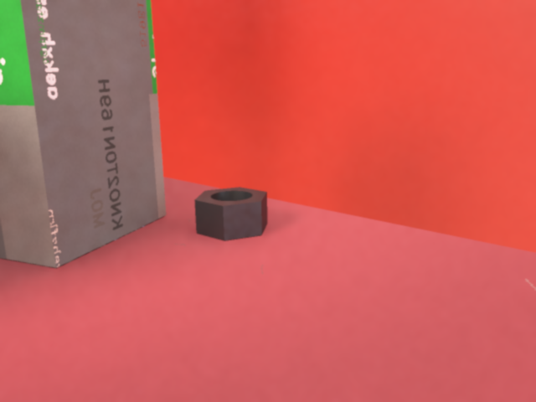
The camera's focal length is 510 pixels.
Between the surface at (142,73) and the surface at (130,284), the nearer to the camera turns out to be the surface at (130,284).
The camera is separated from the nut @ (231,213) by 18.7 centimetres.
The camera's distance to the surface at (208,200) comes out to 19.3 centimetres.
